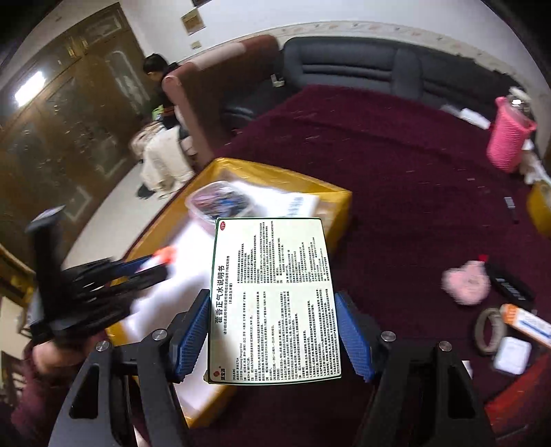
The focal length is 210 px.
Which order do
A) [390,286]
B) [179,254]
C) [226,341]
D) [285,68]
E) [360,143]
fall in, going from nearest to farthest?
[226,341] < [390,286] < [179,254] < [360,143] < [285,68]

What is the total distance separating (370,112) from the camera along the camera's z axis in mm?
372

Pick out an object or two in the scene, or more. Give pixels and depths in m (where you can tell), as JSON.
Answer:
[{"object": "pink cup", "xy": [510, 141]}, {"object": "white tube", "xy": [527, 323]}, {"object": "flat white medicine box", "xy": [274, 295], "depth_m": 0.113}, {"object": "tape ring", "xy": [491, 330]}, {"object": "small white case", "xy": [511, 354]}, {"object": "maroon tablecloth", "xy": [396, 165], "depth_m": 0.276}]

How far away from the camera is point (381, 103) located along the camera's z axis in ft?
1.269

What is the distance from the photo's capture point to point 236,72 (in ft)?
3.503

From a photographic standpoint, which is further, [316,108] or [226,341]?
[316,108]

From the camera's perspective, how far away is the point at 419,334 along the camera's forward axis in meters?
0.158

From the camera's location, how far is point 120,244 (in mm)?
1560

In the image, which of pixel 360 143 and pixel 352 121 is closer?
pixel 360 143

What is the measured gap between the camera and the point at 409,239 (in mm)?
213

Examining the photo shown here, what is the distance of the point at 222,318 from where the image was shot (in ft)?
0.342

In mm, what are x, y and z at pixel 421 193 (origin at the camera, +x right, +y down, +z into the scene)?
(211, -63, 240)

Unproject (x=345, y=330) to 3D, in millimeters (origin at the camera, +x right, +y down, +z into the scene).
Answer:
(35, 45, 90)

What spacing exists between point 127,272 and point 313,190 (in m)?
0.240

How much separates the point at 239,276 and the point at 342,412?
0.168m

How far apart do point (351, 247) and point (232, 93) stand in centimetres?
138.3

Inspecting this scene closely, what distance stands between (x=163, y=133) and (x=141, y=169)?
119.3 cm

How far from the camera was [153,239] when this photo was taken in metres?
0.278
